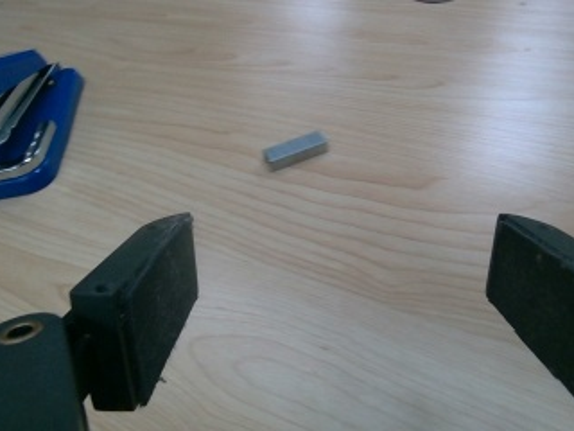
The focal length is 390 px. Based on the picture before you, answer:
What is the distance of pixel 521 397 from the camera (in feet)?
0.432

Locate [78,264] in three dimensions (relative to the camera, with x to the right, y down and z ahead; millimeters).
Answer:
(-103, 24, 199)

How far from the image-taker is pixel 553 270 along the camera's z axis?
72 millimetres

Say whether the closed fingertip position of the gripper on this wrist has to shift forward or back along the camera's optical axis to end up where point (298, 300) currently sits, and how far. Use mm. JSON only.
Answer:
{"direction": "forward", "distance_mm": 57}

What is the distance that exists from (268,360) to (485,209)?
0.417 ft

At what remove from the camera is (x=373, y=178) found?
0.212 metres

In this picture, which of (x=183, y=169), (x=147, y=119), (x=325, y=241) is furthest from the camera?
(x=147, y=119)

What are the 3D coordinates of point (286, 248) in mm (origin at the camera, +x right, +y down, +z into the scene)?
(0, 16, 188)

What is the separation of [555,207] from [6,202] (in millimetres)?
301

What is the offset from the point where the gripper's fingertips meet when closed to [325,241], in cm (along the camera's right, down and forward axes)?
(0.3, 0.6, 7.6)

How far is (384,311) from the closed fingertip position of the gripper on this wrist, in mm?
64

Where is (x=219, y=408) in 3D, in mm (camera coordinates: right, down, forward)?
(-24, 71, 144)

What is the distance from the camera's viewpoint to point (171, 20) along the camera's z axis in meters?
0.391

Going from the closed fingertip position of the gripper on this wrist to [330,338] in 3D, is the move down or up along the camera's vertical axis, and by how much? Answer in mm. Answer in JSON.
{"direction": "down", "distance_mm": 43}

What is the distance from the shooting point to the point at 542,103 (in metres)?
0.239

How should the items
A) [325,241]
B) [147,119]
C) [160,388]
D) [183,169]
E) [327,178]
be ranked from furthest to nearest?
[147,119] > [183,169] > [327,178] > [325,241] > [160,388]

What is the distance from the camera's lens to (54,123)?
26.4 centimetres

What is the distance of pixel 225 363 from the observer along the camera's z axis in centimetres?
15.5

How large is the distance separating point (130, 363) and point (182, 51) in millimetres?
329

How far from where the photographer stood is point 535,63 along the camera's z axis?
0.269m

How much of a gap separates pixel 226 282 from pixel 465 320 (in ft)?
0.340

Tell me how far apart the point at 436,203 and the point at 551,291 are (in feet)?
0.417

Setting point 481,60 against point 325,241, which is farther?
point 481,60

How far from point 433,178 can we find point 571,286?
0.146 meters

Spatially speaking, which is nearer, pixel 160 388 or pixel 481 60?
pixel 160 388

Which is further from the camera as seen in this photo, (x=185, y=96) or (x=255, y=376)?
(x=185, y=96)

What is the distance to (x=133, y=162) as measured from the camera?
0.248 m
